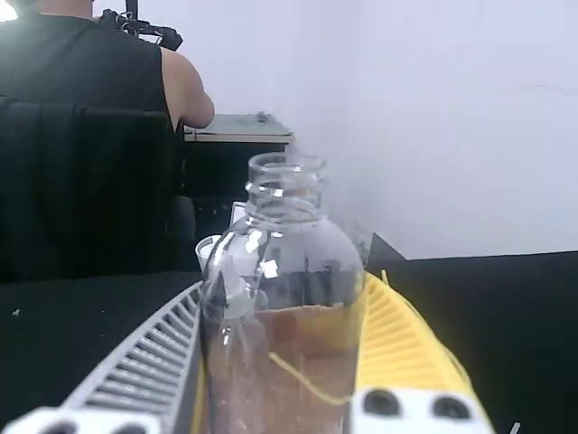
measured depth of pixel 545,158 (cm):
79.5
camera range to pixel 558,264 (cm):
56.4
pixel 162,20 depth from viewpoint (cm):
165.7
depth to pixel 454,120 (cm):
104.4
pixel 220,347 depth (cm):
10.3
